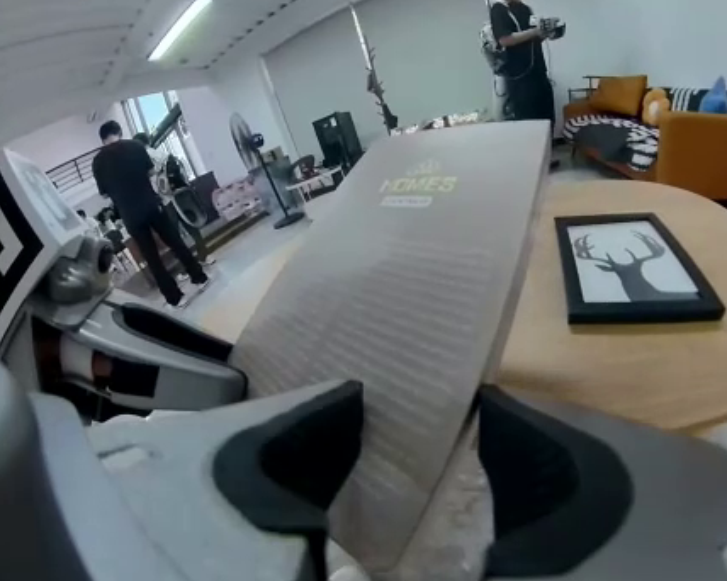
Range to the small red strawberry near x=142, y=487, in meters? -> I don't see any small red strawberry in this image.
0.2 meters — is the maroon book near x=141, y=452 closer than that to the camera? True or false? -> I don't see any maroon book in this image.
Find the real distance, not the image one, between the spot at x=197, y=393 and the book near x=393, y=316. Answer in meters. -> It's about 0.12 meters.
